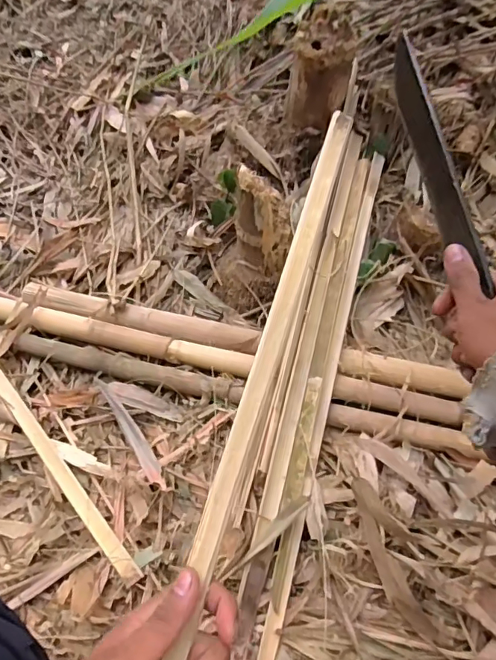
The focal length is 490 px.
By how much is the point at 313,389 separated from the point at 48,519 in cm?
44.3

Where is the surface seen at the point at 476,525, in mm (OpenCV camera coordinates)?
(316, 271, 676)

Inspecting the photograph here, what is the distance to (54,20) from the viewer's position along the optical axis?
1.751m

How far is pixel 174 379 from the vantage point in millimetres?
839

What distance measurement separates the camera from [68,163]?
127.8 centimetres

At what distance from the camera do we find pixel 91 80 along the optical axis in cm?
146.6

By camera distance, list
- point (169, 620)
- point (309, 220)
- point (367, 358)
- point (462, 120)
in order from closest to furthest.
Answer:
1. point (169, 620)
2. point (309, 220)
3. point (367, 358)
4. point (462, 120)

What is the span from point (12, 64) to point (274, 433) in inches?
58.84

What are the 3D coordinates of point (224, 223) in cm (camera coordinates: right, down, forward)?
(-5.1, -23.4, 107.3)

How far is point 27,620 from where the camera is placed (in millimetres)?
638

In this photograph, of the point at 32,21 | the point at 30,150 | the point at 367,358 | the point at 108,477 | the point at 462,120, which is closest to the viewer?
the point at 108,477

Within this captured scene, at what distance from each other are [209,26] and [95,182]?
728 millimetres

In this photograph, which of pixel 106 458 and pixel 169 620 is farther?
pixel 106 458

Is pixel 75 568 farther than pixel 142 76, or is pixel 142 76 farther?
pixel 142 76

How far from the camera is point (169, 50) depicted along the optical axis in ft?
5.062

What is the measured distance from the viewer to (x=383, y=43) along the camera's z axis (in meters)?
1.178

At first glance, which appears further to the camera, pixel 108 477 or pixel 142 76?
pixel 142 76

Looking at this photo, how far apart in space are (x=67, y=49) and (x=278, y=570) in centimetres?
172.5

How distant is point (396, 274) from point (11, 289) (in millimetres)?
777

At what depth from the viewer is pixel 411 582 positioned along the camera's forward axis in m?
0.650

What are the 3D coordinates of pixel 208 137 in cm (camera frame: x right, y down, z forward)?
(-10.4, -50.7, 128.5)

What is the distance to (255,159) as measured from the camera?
1.089m

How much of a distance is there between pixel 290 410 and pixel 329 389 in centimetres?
7.5
